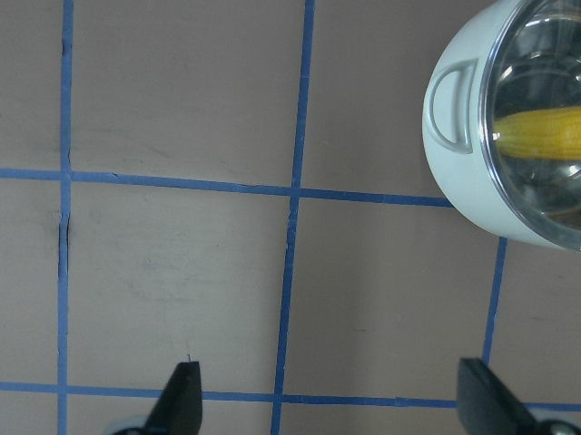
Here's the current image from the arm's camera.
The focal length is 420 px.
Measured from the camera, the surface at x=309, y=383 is 47.9 cm away.
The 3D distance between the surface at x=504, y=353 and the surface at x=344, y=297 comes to 20.3 cm.
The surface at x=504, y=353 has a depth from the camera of 49.0 cm.
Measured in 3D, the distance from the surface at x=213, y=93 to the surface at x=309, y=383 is 33.6 cm.
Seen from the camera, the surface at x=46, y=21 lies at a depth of 41.2 cm.
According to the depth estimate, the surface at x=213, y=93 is 43.1 cm from the camera.
